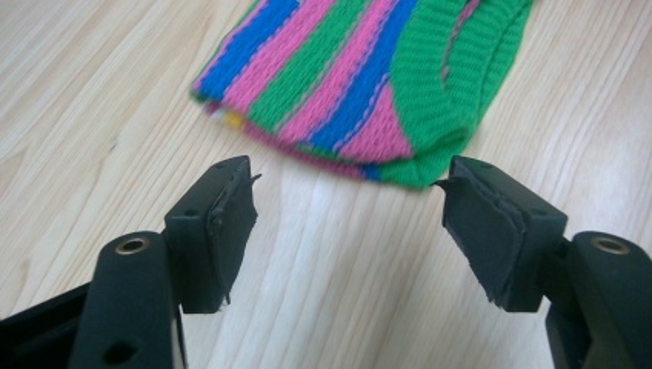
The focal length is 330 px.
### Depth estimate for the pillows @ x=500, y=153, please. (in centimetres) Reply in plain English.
I can't see the pillows here.

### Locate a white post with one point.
This photo doesn't show any white post.

